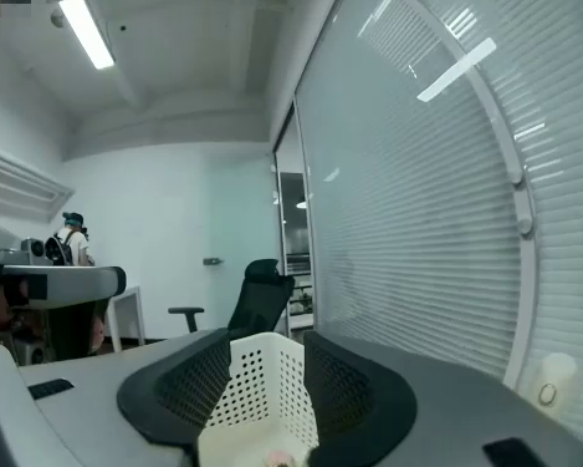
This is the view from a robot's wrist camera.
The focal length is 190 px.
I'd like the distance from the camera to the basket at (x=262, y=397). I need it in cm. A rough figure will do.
Somewhere near 30 cm.
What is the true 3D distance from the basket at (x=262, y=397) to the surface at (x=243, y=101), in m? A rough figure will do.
My estimate is 3.07 m.
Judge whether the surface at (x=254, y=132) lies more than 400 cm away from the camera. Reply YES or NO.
NO
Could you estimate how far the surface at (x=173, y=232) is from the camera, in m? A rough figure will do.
The depth is 1.87 m.
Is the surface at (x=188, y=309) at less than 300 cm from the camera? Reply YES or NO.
YES
